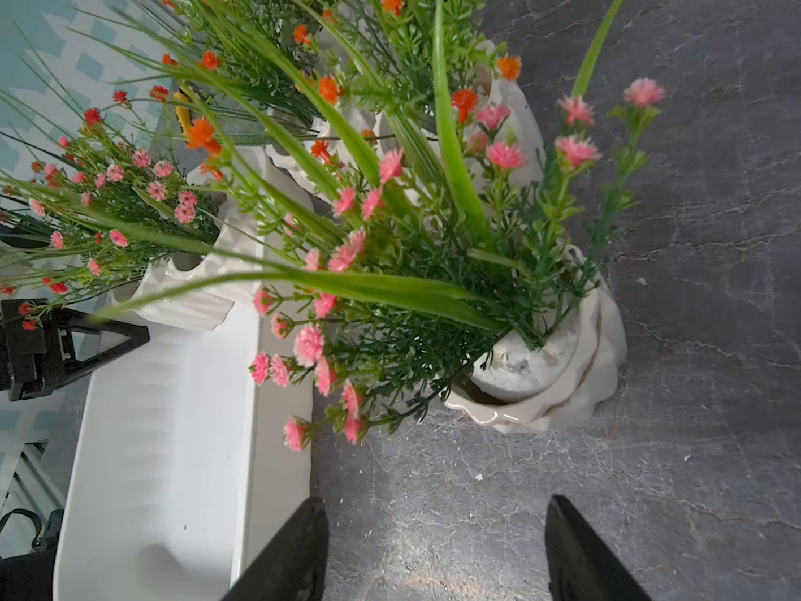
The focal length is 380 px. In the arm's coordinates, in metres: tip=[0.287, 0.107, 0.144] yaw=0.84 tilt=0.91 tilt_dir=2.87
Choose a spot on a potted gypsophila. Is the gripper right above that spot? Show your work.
Potted gypsophila: at (425, 291)
Going straight down, the gripper lands at: (561, 486)
Offset right in the image ≈ 0.004 m
Offset up in the image ≈ 0.054 m
Image right, in the arm's axes = (cos(yaw), sin(yaw)) = (cos(0.84), sin(0.84)) = (0.667, 0.745)
Image up, in the arm's axes = (-sin(yaw), cos(yaw)) = (-0.745, 0.667)
Move = offset right × image right + offset up × image up = 0.004 × (0.667, 0.745) + 0.054 × (-0.745, 0.667) = (-0.038, 0.039) m
Target = tip + move = (0.287, 0.107) + (-0.038, 0.039) = (0.249, 0.146) m
Length of the move = √((-0.038)² + 0.039²) = 0.054 m
Lined up (within 0.02 m)? 0.054 ≥ 0.02, so no
